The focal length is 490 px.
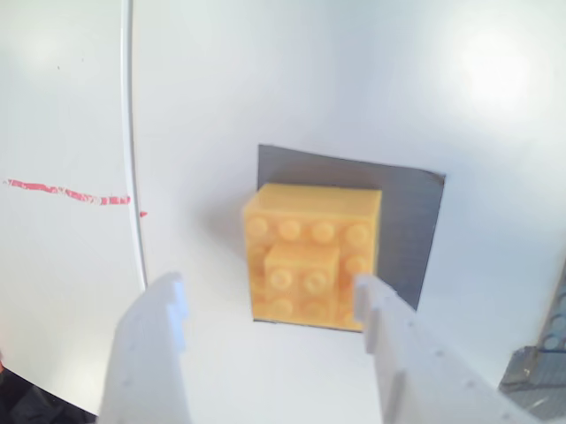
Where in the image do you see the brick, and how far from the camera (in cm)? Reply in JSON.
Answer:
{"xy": [312, 251], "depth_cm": 11.5}

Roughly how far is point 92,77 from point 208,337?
3.85 inches

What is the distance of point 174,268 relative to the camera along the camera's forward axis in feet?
0.50

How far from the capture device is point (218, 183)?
0.14m

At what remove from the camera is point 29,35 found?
13.4cm

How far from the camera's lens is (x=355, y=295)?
11.2cm

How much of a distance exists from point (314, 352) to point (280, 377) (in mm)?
19

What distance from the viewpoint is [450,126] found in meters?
0.12

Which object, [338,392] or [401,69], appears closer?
[401,69]

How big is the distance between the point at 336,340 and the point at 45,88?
132 millimetres

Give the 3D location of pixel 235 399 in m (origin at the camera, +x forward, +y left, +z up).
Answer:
(0.172, 0.029, -0.081)

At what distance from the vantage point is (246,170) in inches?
5.33

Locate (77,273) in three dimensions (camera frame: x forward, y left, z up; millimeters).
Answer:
(165, 90, -31)

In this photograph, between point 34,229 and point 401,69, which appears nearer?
point 401,69

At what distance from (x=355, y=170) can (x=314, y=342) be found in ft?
0.20

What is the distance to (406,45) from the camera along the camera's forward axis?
11.4cm

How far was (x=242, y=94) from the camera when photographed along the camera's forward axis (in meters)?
0.13

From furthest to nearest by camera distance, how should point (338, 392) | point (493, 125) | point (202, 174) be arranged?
point (338, 392), point (202, 174), point (493, 125)
